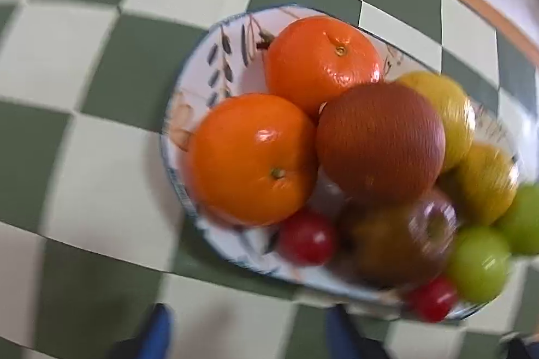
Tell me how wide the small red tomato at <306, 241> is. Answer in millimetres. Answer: Approx. 29 mm
